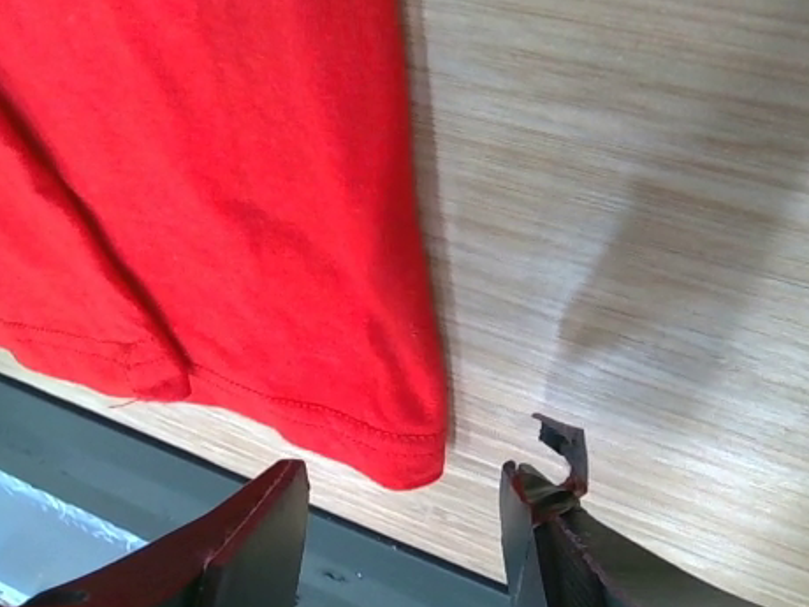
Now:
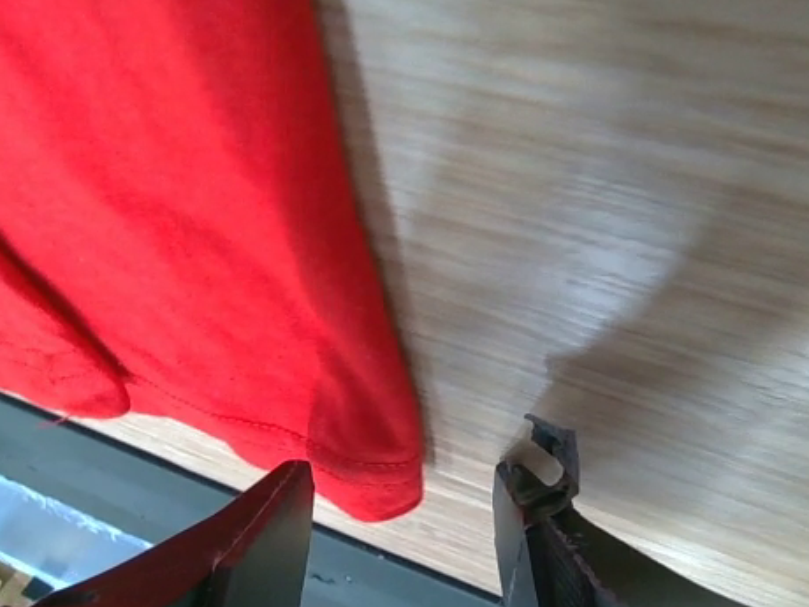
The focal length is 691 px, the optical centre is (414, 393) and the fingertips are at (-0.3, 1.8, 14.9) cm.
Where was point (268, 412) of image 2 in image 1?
[316, 393]
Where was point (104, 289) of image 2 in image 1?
[188, 285]
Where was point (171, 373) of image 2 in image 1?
[234, 360]
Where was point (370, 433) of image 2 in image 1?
[405, 408]
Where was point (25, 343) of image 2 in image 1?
[103, 336]
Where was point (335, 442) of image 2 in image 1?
[374, 417]
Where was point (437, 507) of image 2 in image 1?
[450, 489]
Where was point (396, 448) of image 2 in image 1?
[426, 422]
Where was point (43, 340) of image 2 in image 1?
[124, 330]
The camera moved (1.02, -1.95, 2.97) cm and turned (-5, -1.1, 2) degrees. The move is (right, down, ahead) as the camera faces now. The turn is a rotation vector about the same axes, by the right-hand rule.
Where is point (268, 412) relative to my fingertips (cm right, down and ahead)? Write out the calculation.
In image 1: (316, 393)
Lens distortion: small
With the camera's turn undone = (316, 393) rotated by (5, 1.1, -2) degrees = (328, 336)
Disparity in y = 336 - 412 = -76 px
Pixels from centre = 336 - 393 = -57 px
Depth = (focal length × move down - pixels from centre × move ahead) / disparity = (691 × (-1.95) - (-57) × 2.97) / (-76) = (-1347.45 - (-169.29)) / (-76) = -1178.16 / (-76) = 15.5 cm
Right of the camera = (x - centre x) × depth / focal length = (268 - 414) × 15.5 / 691 = -3.3 cm
Down from the camera = (y - centre y) × depth / focal length = (412 - 393) × 15.5 / 691 = 0.4 cm
Offset = (right, down, depth) - fingertips = (-3.3, 0.4, 15.5) - (-0.3, 1.8, 14.9) = (-3.0, -1.4, 0.6) cm
Would closing now pinch that exact spot? maybe
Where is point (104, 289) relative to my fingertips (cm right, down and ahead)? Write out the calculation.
In image 1: (188, 285)
Lens distortion: small
With the camera's turn undone = (188, 285) rotated by (5, 1.1, -2) degrees = (194, 231)
Disparity in x = 194 - 104 = 90 px
Pixels from centre = 194 - 414 = -220 px
Depth = (focal length × move right - pixels from centre × move ahead) / disparity = (691 × 1.02 - (-220) × 2.97) / 90 = (704.82 - (-653.4)) / 90 = 1358.22 / 90 = 15.1 cm
Right of the camera = (x - centre x) × depth / focal length = (104 - 414) × 15.1 / 691 = -6.8 cm
Down from the camera = (y - centre y) × depth / focal length = (289 - 393) × 15.1 / 691 = -2.3 cm
Offset = (right, down, depth) - fingertips = (-6.8, -2.3, 15.1) - (-0.3, 1.8, 14.9) = (-6.5, -4.1, 0.2) cm
Would closing now pinch that exact spot? no
